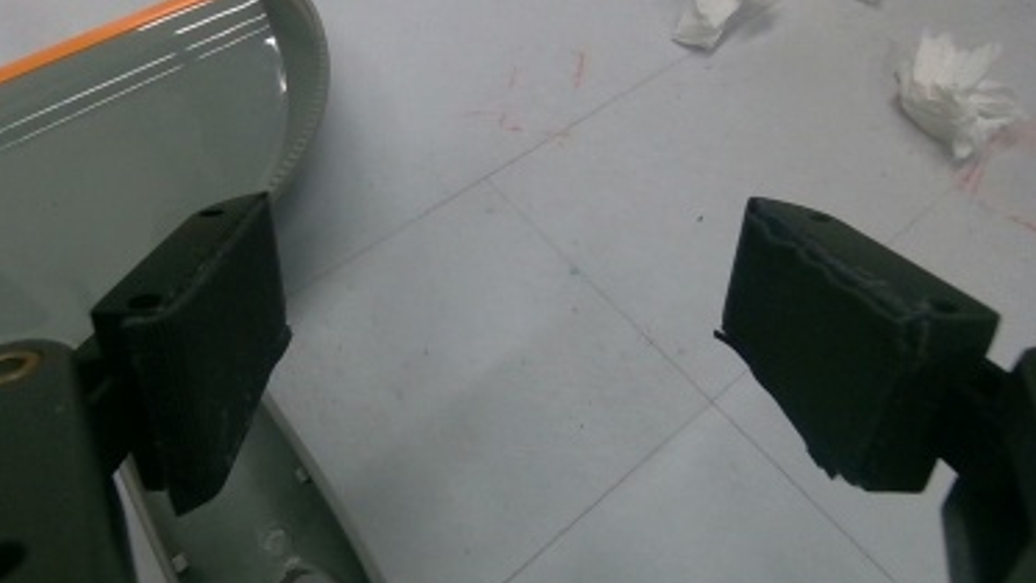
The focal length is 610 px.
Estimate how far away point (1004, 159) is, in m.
0.189
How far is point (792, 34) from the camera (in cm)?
22.2
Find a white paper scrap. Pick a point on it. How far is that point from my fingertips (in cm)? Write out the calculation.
Where the fingertips would meet: at (496, 262), depth: about 10.8 cm
White paper scrap: at (962, 106), depth: about 18.6 cm
Forward = object depth - fingertip depth = 18.6 - 10.8 = 7.8 cm
Right of the fingertips: about 14.9 cm
Down from the fingertips: about -5.2 cm
Straight-line distance = sqrt(forward^2 + right^2 + down^2) = sqrt(7.8^2 + 14.9^2 + (-5.2)^2) = 17.6 cm
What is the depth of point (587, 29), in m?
0.226
